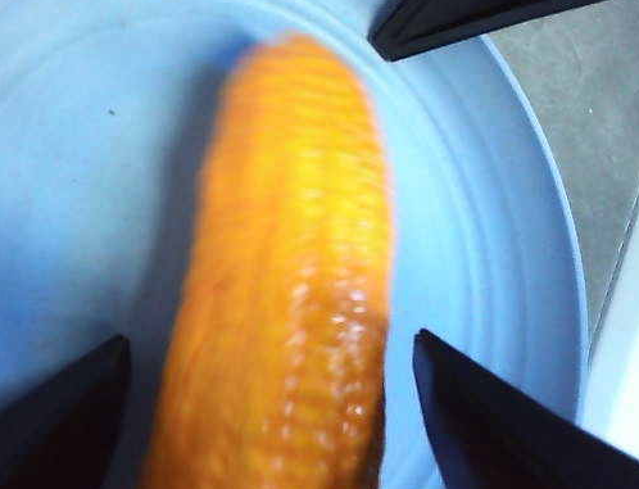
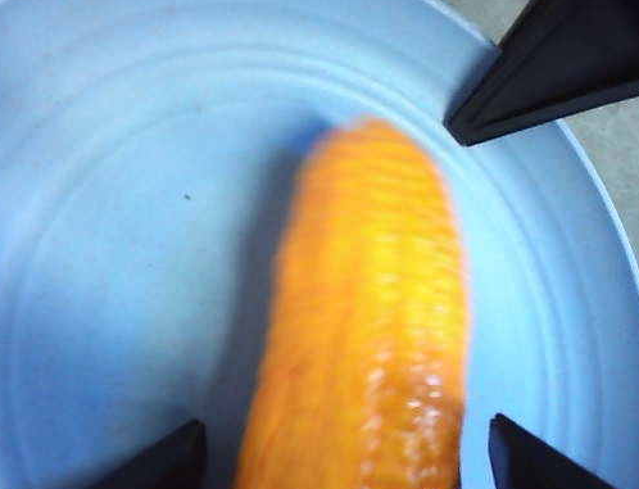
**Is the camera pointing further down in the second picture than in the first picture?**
no

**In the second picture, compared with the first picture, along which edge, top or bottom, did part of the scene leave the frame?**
bottom

